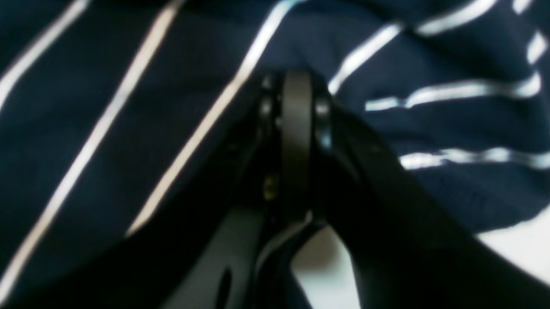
Prompt: is the surface at <392, 196> closer than 3 centimetres to the camera
(yes/no)
Response: no

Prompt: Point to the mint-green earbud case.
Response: I can't tell, because I don't see any mint-green earbud case.

